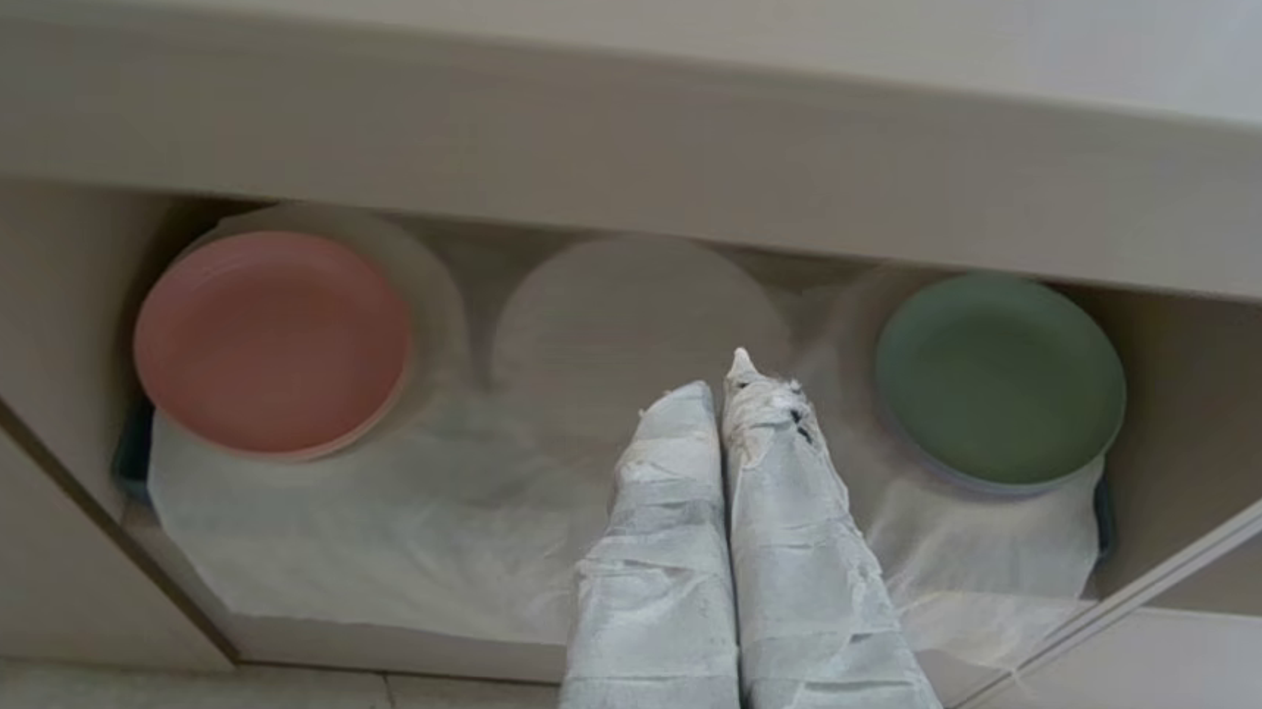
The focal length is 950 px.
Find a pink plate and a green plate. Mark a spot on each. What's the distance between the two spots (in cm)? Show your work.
Pink plate: pixel (275, 341), depth ≈ 73.7 cm
Green plate: pixel (999, 376), depth ≈ 76.5 cm
Gap across the image ≈ 57.4 cm
Depth gap = 76.5 − 73.7 = 2.8 cm
Straight-line distance = √(gap across the image² + depth gap²) = √(57.4² + 2.8²) = 57.5 cm
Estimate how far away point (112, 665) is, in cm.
107.1
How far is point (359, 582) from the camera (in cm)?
79.7
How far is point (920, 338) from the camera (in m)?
0.766
